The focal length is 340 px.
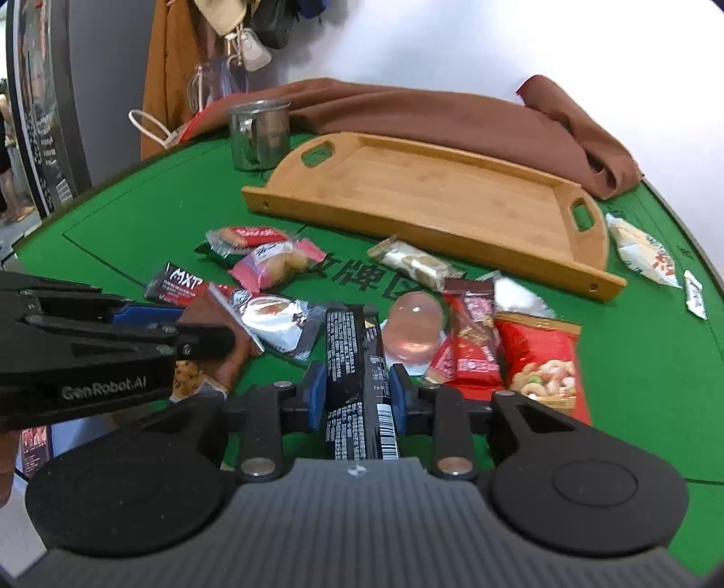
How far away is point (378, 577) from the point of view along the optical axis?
0.03 m

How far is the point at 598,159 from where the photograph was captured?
0.47m

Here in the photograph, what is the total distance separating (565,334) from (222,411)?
18.7 centimetres

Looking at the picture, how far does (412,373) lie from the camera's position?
193mm

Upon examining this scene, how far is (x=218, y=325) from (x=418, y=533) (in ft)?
0.48

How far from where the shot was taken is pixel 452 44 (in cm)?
79.6

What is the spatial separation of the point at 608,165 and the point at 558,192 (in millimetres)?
185

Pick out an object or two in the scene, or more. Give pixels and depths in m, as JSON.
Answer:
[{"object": "pink jelly cup", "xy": [414, 324], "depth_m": 0.190}, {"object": "long black snack bar", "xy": [355, 362], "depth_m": 0.151}, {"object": "empty bamboo tray", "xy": [426, 222], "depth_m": 0.275}, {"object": "red nut bag", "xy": [541, 358], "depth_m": 0.159}, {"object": "brown cloth", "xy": [453, 118], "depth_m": 0.530}]

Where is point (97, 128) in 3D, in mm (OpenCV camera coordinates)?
(-982, -607, 869)

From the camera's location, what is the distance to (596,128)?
1.606 ft

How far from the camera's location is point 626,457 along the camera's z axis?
46 mm

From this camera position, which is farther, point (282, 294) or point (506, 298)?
point (282, 294)

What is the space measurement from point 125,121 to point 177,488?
1423 millimetres

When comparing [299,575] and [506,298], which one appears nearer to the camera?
[299,575]

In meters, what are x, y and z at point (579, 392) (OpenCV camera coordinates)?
(0.115, 0.054, 0.142)

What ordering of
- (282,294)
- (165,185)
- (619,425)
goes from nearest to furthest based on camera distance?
(619,425) → (282,294) → (165,185)

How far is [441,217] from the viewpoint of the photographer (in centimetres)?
32.1

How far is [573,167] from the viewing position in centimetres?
43.8
